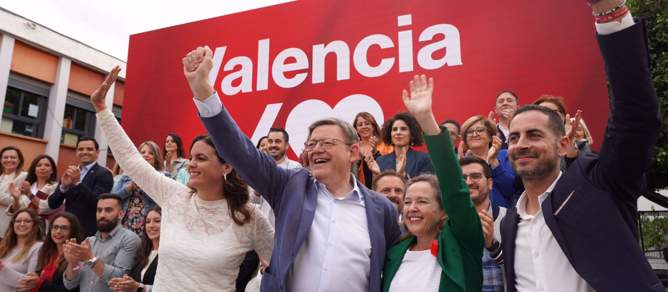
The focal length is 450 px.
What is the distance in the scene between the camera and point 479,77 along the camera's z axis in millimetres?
7219

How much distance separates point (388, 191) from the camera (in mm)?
3662

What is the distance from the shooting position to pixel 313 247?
2.29 metres

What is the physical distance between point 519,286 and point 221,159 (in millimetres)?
1834

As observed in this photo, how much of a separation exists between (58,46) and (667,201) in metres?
16.5

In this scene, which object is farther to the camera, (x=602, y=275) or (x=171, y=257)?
(x=171, y=257)

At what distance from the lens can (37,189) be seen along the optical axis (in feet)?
19.5

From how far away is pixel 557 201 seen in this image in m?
1.92

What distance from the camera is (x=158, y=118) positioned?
9867 mm

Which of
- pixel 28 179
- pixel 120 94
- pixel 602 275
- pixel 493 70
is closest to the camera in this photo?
pixel 602 275

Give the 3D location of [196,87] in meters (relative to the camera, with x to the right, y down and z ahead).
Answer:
(-0.66, -0.28, 2.15)

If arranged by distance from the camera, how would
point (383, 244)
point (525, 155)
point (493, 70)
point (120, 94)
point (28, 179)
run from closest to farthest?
point (525, 155), point (383, 244), point (28, 179), point (493, 70), point (120, 94)

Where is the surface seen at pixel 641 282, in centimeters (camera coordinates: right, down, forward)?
(113, 50, 165)

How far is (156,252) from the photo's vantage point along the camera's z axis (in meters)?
4.25

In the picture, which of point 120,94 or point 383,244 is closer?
point 383,244

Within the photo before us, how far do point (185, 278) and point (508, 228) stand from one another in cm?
177

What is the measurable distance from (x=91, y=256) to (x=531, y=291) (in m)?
3.09

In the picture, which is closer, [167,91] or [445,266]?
[445,266]

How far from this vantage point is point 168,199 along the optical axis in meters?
2.85

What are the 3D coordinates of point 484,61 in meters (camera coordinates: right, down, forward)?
(2.41, -1.36, 7.22)

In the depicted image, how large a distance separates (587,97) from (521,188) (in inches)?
164

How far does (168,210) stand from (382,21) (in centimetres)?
620

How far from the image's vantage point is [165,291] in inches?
101
